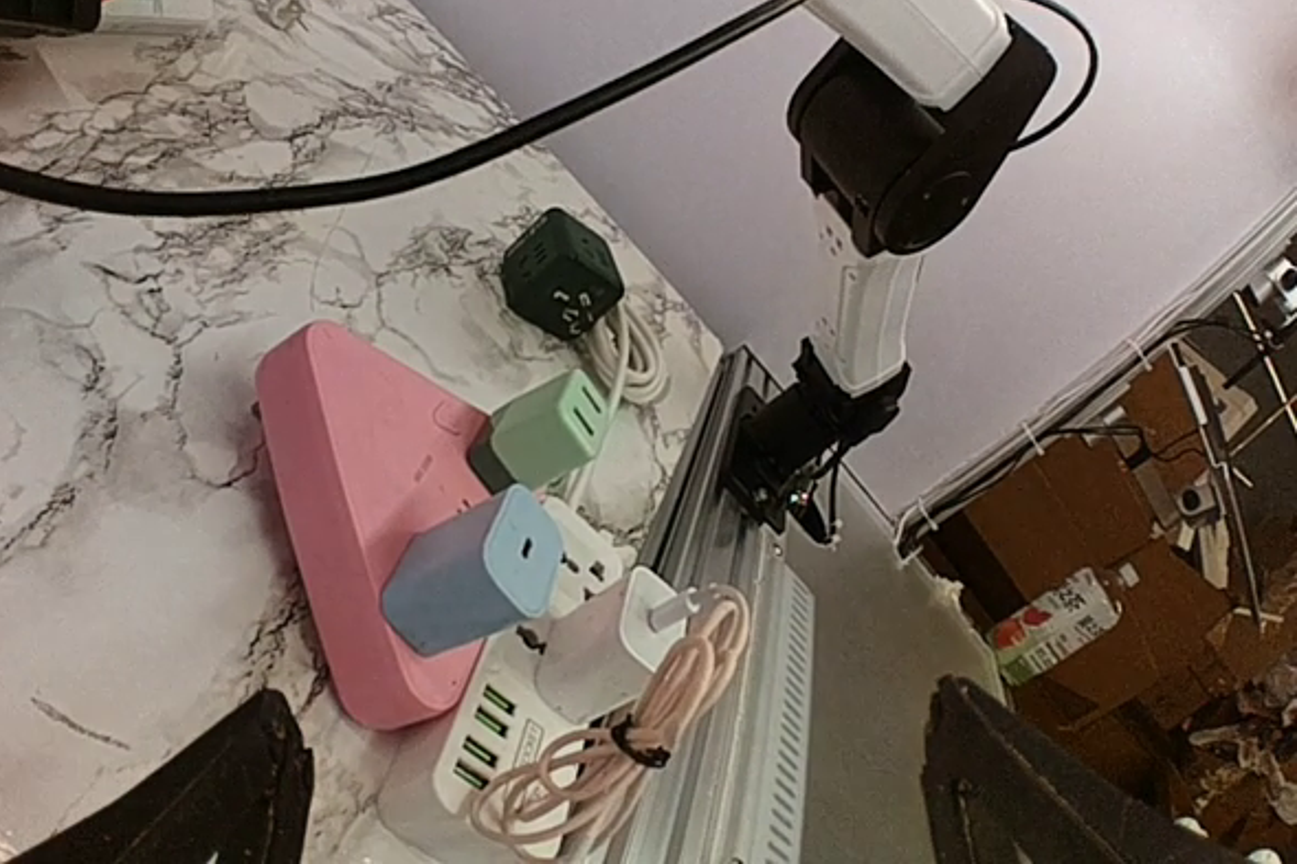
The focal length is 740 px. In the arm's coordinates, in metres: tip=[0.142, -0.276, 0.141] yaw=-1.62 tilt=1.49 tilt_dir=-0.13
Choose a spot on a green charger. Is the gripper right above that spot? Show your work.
Green charger: at (544, 432)
Spot straight below the gripper: below the image
Error right in the image ≈ 0.031 m
Error up in the image ≈ 0.163 m
Image right, in the arm's axes = (cos(yaw), sin(yaw)) = (cos(-1.62), sin(-1.62)) = (-0.049, -0.999)
Image up, in the arm's axes = (-sin(yaw), cos(yaw)) = (0.999, -0.049)
Move = error right × image right + error up × image up = 0.031 × (-0.049, -0.999) + 0.163 × (0.999, -0.049) = (0.161, -0.039) m
Target = tip + move = (0.142, -0.276) + (0.161, -0.039) = (0.303, -0.315) m
Length of the move = √(0.161² + (-0.039)²) = 0.166 m
Lined up (within 0.02 m)? 0.166 ≥ 0.02, so no
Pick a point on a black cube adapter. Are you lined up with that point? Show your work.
Black cube adapter: at (559, 278)
Spot straight below the gripper: below the image
Error right in the image ≈ 0.049 m
Error up in the image ≈ 0.364 m
Image right, in the arm's axes = (cos(yaw), sin(yaw)) = (cos(-1.62), sin(-1.62)) = (-0.049, -0.999)
Image up, in the arm's axes = (-sin(yaw), cos(yaw)) = (0.999, -0.049)
Move = error right × image right + error up × image up = 0.049 × (-0.049, -0.999) + 0.364 × (0.999, -0.049) = (0.361, -0.067) m
Target = tip + move = (0.142, -0.276) + (0.361, -0.067) = (0.503, -0.343) m
Length of the move = √(0.361² + (-0.067)²) = 0.367 m
Lined up (within 0.02 m)? 0.367 ≥ 0.02, so no
